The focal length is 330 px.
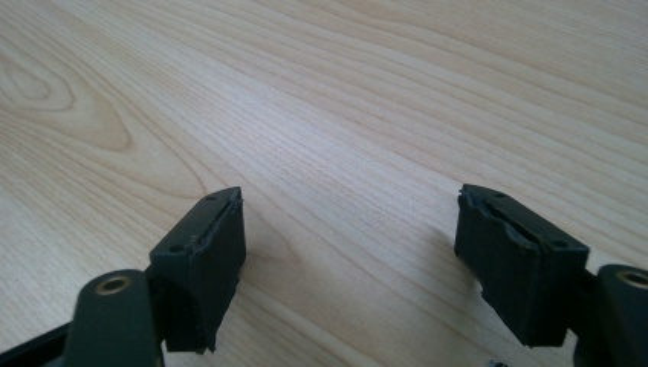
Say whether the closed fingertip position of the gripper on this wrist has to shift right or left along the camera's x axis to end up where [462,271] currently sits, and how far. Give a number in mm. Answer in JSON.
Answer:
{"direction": "right", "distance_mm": 35}

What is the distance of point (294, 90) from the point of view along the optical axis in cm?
14.2

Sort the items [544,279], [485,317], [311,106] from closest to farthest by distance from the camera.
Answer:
1. [544,279]
2. [485,317]
3. [311,106]

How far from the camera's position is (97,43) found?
0.157m

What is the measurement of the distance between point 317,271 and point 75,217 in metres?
0.084

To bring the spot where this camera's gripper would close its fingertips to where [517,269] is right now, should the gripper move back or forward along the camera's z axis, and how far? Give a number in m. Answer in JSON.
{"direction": "back", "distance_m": 0.044}

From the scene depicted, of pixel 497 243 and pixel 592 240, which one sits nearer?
pixel 497 243

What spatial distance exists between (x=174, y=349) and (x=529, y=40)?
0.191 m

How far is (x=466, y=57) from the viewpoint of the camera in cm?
15.4

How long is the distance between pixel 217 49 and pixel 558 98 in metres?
0.154

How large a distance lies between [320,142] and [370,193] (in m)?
0.028

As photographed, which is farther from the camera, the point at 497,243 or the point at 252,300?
the point at 252,300

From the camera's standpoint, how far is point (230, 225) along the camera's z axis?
0.081 m

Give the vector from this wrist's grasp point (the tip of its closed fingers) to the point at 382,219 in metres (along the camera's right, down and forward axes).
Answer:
(0.011, 0.004, 0.001)

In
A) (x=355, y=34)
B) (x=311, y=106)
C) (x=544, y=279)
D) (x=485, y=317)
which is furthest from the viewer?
(x=355, y=34)

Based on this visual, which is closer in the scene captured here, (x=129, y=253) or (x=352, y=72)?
(x=129, y=253)

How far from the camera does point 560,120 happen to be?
13.6 centimetres

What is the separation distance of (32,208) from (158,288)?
8.6cm

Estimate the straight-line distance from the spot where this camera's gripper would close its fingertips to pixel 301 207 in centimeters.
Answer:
1.6

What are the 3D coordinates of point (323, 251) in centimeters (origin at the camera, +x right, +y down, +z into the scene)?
(0.0, 2.2, 10.7)

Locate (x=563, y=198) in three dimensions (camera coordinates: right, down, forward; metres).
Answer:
(0.086, 0.005, 0.118)

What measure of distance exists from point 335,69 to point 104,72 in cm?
10.3

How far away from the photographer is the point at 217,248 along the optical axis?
0.073 metres

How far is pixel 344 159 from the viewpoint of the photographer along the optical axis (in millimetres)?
125

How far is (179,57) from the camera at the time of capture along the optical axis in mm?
152

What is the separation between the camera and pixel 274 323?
97 millimetres

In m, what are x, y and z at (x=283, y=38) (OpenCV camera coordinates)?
(-0.019, -0.070, 0.159)
